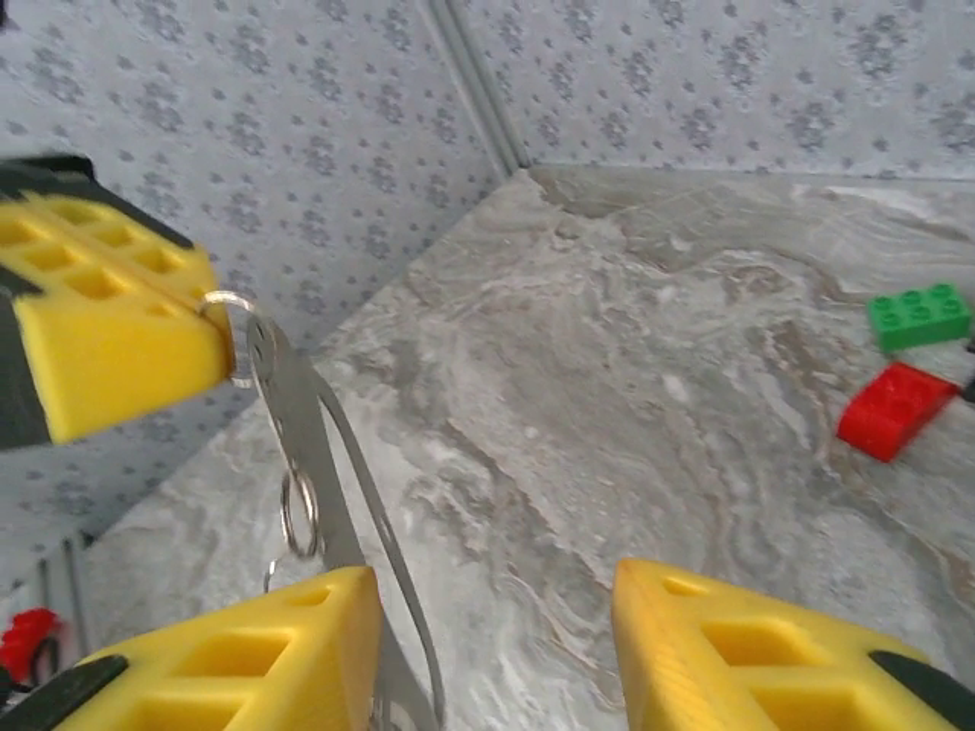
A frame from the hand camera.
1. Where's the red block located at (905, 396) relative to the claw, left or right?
Right for the red block located at (905, 396).
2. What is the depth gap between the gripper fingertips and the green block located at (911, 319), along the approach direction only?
Roughly 27.3 centimetres ahead of the tips.
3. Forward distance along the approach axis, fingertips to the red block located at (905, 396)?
22.1 centimetres or so.
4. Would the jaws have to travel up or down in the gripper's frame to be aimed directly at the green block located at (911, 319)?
It's down in the gripper's frame.
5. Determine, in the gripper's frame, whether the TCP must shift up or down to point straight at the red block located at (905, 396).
You'd move down.
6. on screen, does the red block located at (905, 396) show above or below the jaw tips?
In the picture, the red block located at (905, 396) is above the jaw tips.
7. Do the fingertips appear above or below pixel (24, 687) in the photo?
In the photo, the fingertips are above pixel (24, 687).
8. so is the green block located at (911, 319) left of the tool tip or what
no
